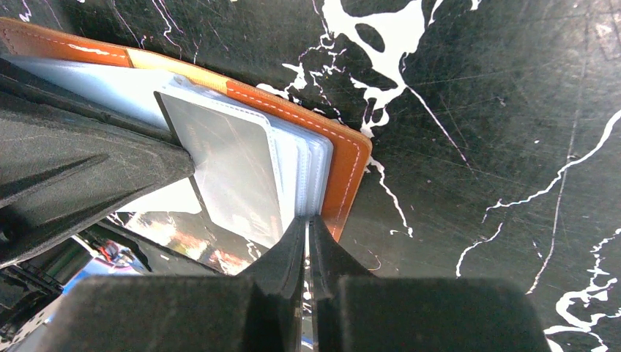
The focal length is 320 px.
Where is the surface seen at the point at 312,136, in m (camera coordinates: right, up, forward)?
(0.000, 0.015, 0.114)

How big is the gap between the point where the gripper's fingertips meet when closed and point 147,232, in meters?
0.221

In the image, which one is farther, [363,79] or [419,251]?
[419,251]

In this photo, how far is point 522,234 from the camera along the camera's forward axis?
0.374 ft

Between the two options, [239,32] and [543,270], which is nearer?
[239,32]

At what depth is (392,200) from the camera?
5.10 inches

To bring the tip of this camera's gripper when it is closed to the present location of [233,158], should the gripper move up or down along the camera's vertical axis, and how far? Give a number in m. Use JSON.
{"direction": "up", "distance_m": 0.028}

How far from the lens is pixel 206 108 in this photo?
12.0 cm

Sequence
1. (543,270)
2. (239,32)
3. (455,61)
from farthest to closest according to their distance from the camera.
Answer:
(543,270) → (239,32) → (455,61)

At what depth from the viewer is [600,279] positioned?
0.373 ft

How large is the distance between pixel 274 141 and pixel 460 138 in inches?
2.46

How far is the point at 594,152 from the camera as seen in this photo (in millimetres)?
84

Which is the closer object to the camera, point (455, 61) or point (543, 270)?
point (455, 61)

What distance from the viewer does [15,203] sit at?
121mm

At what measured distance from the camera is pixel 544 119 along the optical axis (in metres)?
0.083

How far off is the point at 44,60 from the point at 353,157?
0.414 feet

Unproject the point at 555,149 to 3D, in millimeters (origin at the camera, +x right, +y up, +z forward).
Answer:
(68, 8, 88)

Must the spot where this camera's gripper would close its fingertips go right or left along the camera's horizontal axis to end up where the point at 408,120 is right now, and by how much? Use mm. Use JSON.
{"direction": "right", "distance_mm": 33}

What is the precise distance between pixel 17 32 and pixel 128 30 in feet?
0.159

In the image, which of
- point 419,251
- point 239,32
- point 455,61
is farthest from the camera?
point 419,251

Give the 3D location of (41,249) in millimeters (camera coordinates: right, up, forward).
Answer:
(-107, -28, 124)

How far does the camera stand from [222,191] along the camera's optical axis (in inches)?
6.31

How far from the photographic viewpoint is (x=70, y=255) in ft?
1.237

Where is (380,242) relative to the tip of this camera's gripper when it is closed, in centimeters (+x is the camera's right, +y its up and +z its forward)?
(3.6, -1.2, 0.5)

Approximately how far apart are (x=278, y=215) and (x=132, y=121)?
7.7 cm

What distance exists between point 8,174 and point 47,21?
72 mm
